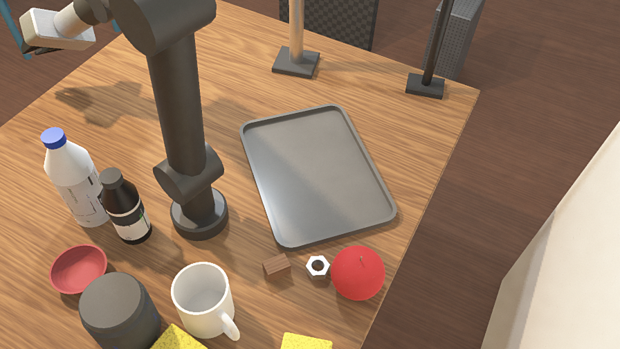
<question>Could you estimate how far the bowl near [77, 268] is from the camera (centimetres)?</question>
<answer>75.9 cm</answer>
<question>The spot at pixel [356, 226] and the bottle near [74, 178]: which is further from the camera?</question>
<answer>the spot at pixel [356, 226]</answer>
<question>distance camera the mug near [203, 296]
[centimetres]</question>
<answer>73.7 cm</answer>
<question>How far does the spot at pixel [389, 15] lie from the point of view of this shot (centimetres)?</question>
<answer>232.6 cm</answer>
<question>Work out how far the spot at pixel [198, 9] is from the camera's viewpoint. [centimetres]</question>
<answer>47.8 cm</answer>
